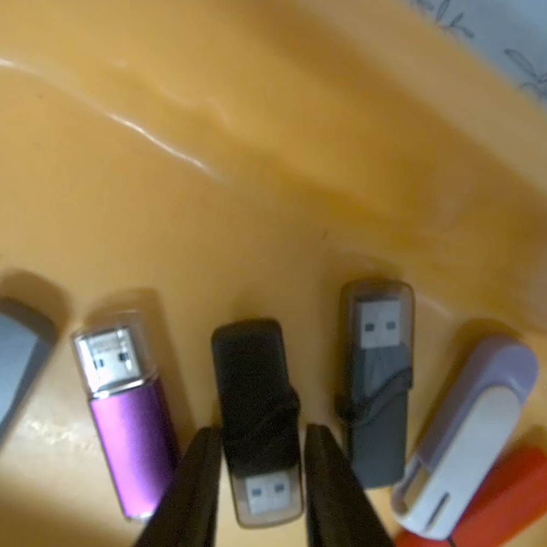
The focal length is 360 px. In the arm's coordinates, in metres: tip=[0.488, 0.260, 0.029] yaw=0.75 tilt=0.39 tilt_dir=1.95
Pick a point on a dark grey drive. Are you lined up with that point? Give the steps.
Dark grey drive: at (377, 391)
Where the gripper would land: (264, 445)
Gap right in the picture ≈ 0.030 m
Gap up in the picture ≈ 0.013 m
Picture right, in the arm's axes = (cos(yaw), sin(yaw)) = (cos(0.75), sin(0.75)) = (0.732, 0.682)
Picture up, in the arm's axes = (-sin(yaw), cos(yaw)) = (-0.682, 0.732)
Move = gap right * picture right + gap up * picture up = 0.030 * (0.732, 0.682) + 0.013 * (-0.682, 0.732) = (0.013, 0.030) m
Target = tip + move = (0.488, 0.260) + (0.013, 0.030) = (0.501, 0.290) m
Distance to move = sqrt(0.013^2 + 0.030^2) = 0.033 m
Lined up (within 0.02 m)? 0.033 >= 0.02, so no
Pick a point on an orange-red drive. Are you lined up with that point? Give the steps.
Orange-red drive: at (514, 499)
Where the gripper would land: (264, 445)
Gap right in the picture ≈ 0.079 m
Gap up in the picture ≈ -0.024 m
Picture right, in the arm's axes = (cos(yaw), sin(yaw)) = (cos(0.75), sin(0.75)) = (0.732, 0.682)
Picture up, in the arm's axes = (-sin(yaw), cos(yaw)) = (-0.682, 0.732)
Move = gap right * picture right + gap up * picture up = 0.079 * (0.732, 0.682) + (-0.024) * (-0.682, 0.732) = (0.074, 0.036) m
Target = tip + move = (0.488, 0.260) + (0.074, 0.036) = (0.562, 0.296) m
Distance to move = sqrt(0.074^2 + 0.036^2) = 0.082 m
Lined up (within 0.02 m)? 0.082 >= 0.02, so no
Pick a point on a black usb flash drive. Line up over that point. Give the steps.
Black usb flash drive: at (257, 402)
Where the gripper would land: (264, 445)
Gap right in the picture ≈ -0.002 m
Gap up in the picture ≈ 0.011 m
Picture right, in the arm's axes = (cos(yaw), sin(yaw)) = (cos(0.75), sin(0.75)) = (0.732, 0.682)
Picture up, in the arm's axes = (-sin(yaw), cos(yaw)) = (-0.682, 0.732)
Move = gap right * picture right + gap up * picture up = -0.002 * (0.732, 0.682) + 0.011 * (-0.682, 0.732) = (-0.009, 0.007) m
Target = tip + move = (0.488, 0.260) + (-0.009, 0.007) = (0.479, 0.267) m
Distance to move = sqrt((-0.009)^2 + 0.007^2) = 0.011 m
Lined up before moving (within 0.02 m)? 0.011 < 0.02, so yes
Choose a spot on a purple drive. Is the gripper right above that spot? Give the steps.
Purple drive: at (131, 432)
Where the gripper would land: (264, 445)
Gap right in the picture ≈ -0.033 m
Gap up in the picture ≈ 0.005 m
Picture right, in the arm's axes = (cos(yaw), sin(yaw)) = (cos(0.75), sin(0.75)) = (0.732, 0.682)
Picture up, in the arm's axes = (-sin(yaw), cos(yaw)) = (-0.682, 0.732)
Move = gap right * picture right + gap up * picture up = -0.033 * (0.732, 0.682) + 0.005 * (-0.682, 0.732) = (-0.028, -0.019) m
Target = tip + move = (0.488, 0.260) + (-0.028, -0.019) = (0.460, 0.241) m
Distance to move = sqrt((-0.028)^2 + (-0.019)^2) = 0.034 m
Lined up (within 0.02 m)? 0.034 >= 0.02, so no
